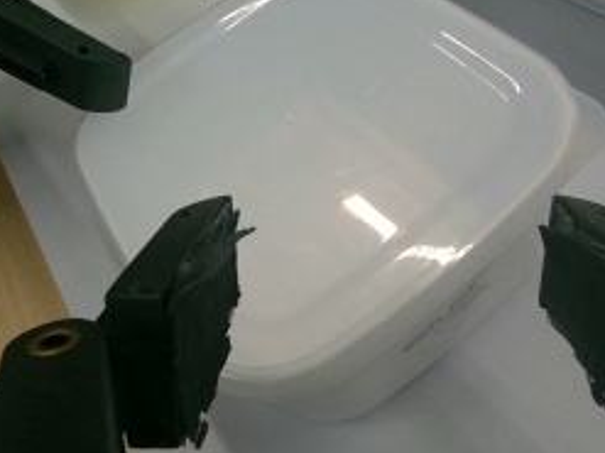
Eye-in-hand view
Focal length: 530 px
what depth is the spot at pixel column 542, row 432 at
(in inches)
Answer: 5.8
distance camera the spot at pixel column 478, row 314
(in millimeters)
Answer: 168
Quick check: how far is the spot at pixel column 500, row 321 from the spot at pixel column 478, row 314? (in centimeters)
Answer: 0.7
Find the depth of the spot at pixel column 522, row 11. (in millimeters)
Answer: 224
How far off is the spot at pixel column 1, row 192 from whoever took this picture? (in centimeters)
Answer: 26.9
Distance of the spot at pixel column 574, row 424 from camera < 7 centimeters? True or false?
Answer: False.
